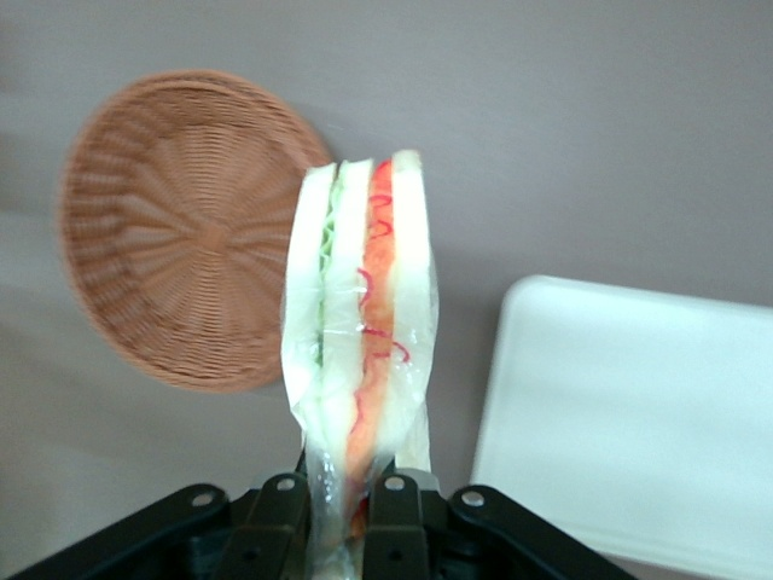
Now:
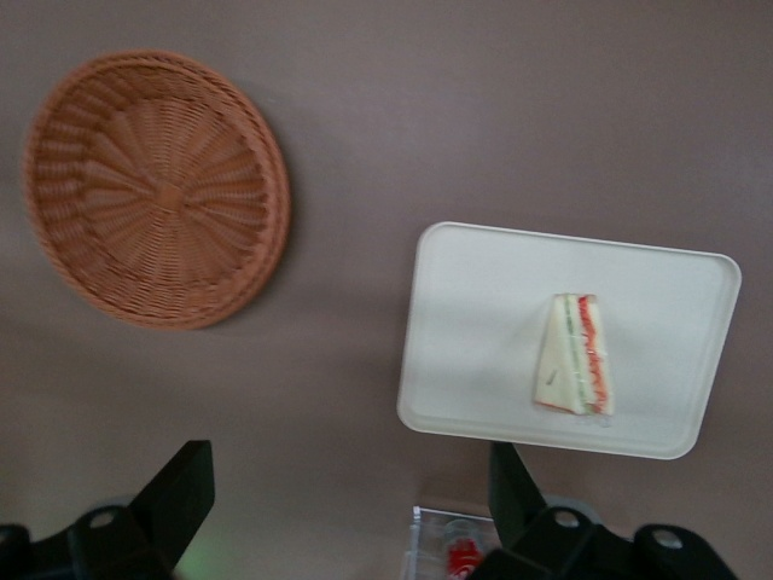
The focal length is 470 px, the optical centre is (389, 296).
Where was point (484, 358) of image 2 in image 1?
[582, 445]
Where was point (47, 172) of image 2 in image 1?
[83, 207]
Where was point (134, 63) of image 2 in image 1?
[178, 85]
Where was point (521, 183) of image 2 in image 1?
[641, 229]
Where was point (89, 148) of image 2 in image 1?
[129, 180]
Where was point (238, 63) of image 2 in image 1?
[297, 83]
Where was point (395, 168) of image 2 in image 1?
[479, 208]
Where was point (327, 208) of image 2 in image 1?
hidden
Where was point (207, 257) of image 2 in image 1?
[251, 308]
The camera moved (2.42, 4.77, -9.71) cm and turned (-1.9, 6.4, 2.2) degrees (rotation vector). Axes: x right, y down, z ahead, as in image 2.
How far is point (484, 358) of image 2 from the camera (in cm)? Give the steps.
Match in image 1: (582, 445)
Lens distortion: small
With the camera's turn undone = (582, 445) rotated by (1.9, -6.4, -2.2) degrees = (527, 417)
Parallax in y = 417 - 358 = 59 px
Pixels from centre = 417 - 296 = 121 px
Depth = (focal length · move down - pixels from centre · move ahead) / parallax = (470 · 4.77 - 121 · (-9.71)) / 59 = (2241.9 - (-1174.91)) / 59 = 3416.81 / 59 = 57.9 cm
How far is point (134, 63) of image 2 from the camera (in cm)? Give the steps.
Match in image 1: (178, 85)
Lens distortion: small
With the camera's turn undone = (178, 85) rotated by (1.9, -6.4, -2.2) degrees = (98, 62)
Parallax in x = 98 - 134 = -36 px
Pixels from centre = 98 - 389 = -291 px
Depth = (focal length · move right - pixels from centre · move ahead) / parallax = (470 · 2.42 - (-291) · (-9.71)) / (-36) = (1137.4 - 2825.61) / (-36) = -1688.21 / (-36) = 46.9 cm
